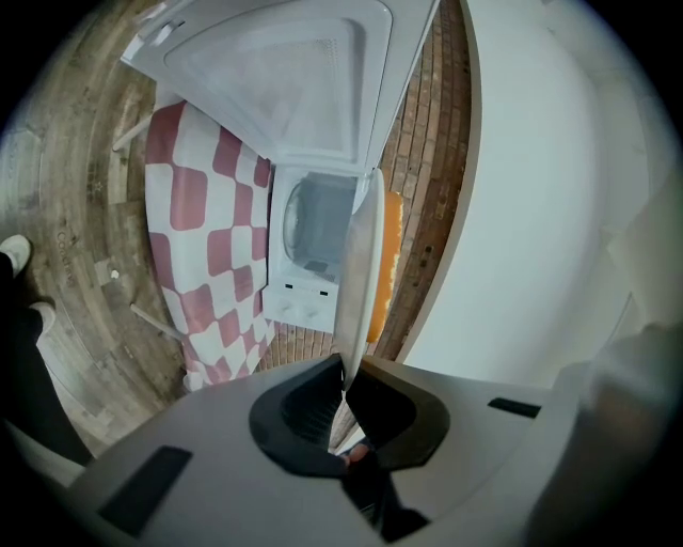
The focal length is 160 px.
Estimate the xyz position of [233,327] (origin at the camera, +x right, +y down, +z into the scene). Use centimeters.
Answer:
(-25.9, 12.9, 33.0)

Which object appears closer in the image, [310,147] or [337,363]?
[337,363]

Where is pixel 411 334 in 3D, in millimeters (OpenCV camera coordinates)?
(386, 346, 828)

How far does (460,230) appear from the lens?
1.888 feet

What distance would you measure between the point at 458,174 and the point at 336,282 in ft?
2.54

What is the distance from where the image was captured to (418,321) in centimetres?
79.1

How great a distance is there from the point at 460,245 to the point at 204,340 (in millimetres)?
867

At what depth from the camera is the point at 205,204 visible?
0.20 meters

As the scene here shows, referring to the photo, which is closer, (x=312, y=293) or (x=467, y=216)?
(x=312, y=293)

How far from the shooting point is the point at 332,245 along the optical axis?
63.0 centimetres

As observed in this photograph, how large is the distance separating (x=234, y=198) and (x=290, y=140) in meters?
0.15

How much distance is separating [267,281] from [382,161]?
679 mm

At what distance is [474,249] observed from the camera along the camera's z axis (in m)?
0.58

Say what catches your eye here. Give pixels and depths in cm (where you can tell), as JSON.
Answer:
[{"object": "plate", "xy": [358, 283]}, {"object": "food", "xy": [390, 256], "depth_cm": 8.9}]

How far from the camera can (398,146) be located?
1.944ft

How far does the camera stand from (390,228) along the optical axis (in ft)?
0.29

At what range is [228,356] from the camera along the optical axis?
320 millimetres

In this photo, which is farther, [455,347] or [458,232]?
[455,347]
